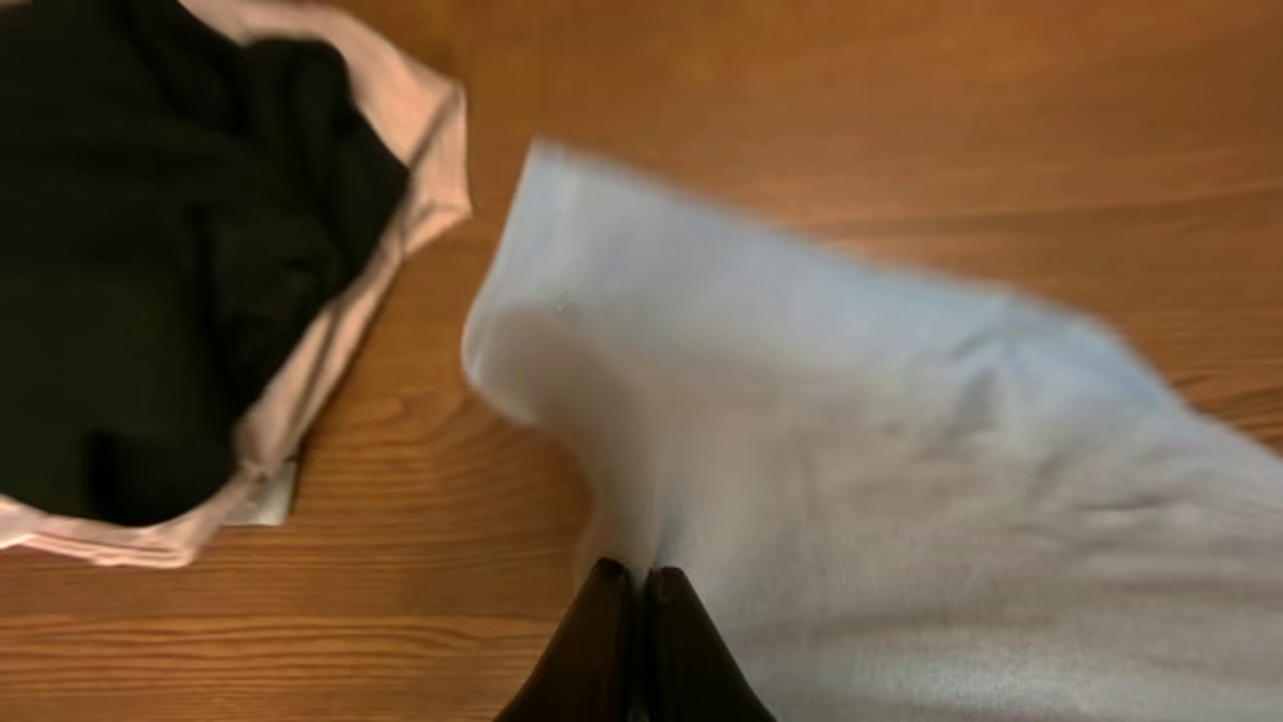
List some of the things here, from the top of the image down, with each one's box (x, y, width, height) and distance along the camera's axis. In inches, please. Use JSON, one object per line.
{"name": "black cloth", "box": [0, 0, 407, 525], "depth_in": 9.7}
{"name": "pink cloth", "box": [0, 0, 471, 568], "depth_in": 13.1}

